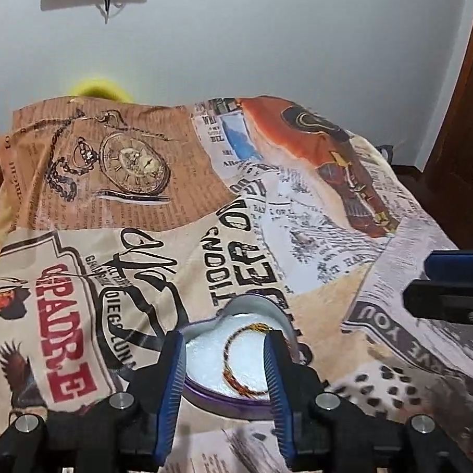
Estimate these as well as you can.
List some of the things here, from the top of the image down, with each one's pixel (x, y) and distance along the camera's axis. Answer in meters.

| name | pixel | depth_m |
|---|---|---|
| yellow round object | [102, 88] | 1.091 |
| brown beaded bracelet | [243, 390] | 0.213 |

